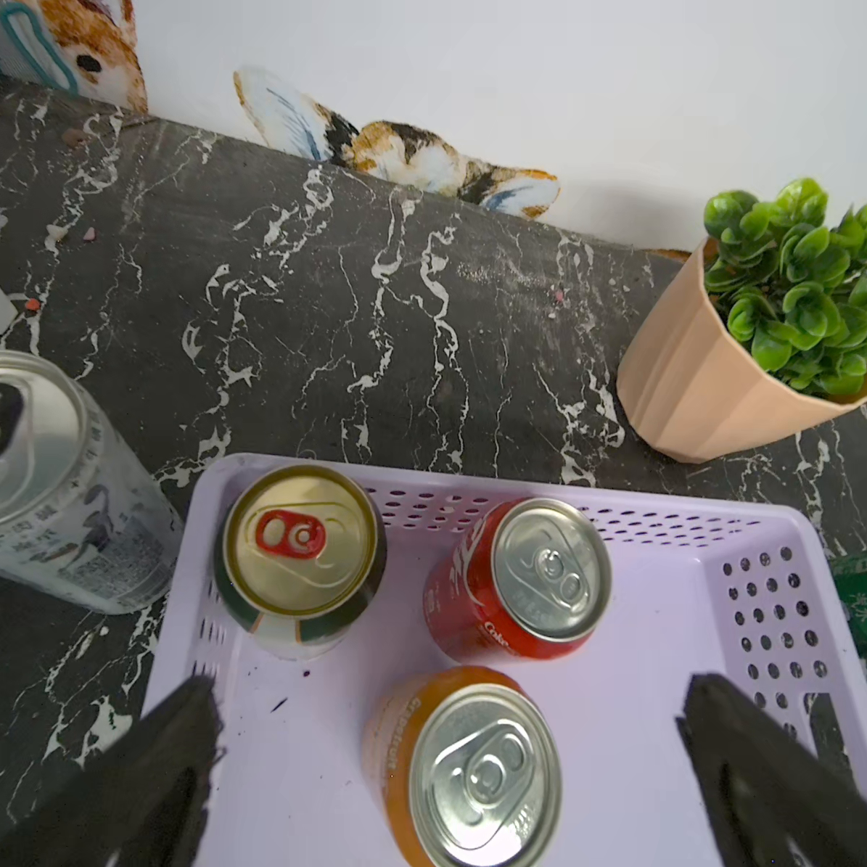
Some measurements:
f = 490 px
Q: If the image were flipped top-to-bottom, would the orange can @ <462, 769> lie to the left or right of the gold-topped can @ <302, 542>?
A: right
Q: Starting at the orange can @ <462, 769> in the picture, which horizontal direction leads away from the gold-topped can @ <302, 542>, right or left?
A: right
